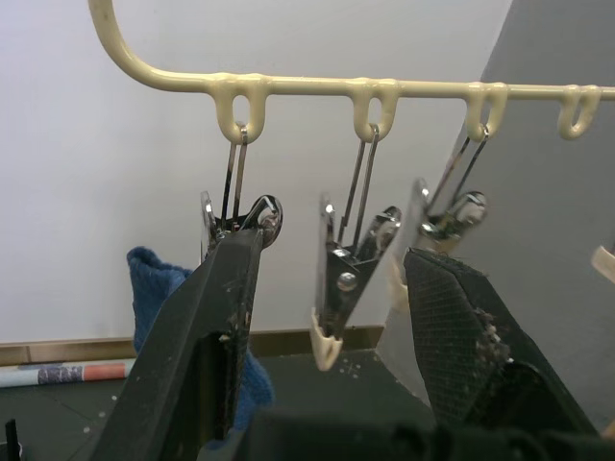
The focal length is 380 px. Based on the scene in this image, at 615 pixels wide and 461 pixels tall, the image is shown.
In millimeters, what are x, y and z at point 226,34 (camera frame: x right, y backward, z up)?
(-100, -515, 263)

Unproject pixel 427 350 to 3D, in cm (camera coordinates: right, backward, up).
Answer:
(2.8, -8.4, -2.7)

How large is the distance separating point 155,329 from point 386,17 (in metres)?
0.613

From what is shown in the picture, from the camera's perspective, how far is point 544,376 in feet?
0.206

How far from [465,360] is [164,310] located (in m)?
0.057

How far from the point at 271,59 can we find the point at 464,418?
1.834 ft

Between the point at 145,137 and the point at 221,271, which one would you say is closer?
the point at 221,271

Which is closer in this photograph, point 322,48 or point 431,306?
point 431,306

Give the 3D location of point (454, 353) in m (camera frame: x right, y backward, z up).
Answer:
(0.030, -0.073, -0.024)

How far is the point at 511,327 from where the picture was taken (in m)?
0.072

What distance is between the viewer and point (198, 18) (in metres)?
0.497

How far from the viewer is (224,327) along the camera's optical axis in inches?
2.51

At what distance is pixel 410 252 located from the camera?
0.344 feet

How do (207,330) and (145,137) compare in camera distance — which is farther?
(145,137)

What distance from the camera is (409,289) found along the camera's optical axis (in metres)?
0.102

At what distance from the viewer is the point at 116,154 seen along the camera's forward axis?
570mm

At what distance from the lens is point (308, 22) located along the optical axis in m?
0.535

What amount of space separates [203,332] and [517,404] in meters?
0.054

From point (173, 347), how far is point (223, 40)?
0.539 meters

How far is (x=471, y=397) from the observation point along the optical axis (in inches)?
2.63

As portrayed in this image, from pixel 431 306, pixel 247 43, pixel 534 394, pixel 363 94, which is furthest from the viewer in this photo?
pixel 247 43

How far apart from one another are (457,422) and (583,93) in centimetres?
20.8

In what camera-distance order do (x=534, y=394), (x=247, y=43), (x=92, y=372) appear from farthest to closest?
(x=92, y=372), (x=247, y=43), (x=534, y=394)
